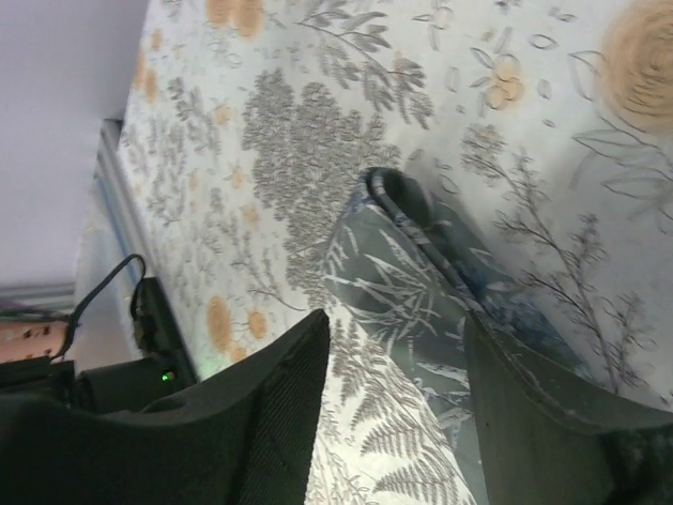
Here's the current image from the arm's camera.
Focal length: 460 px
You're trying to reach the floral cloth at (621, 125). Move left or right? Reply in plain English. Relative to the end effector, the floral cloth at (621, 125) falls on the right.
Along the direction of approach, how far does the floral cloth at (621, 125) lie ahead of the tips? Use mm. Reply in plain English. Projected onto the approach axis, the distance from the fingertips to the floral cloth at (621, 125) comes to 33 millimetres.
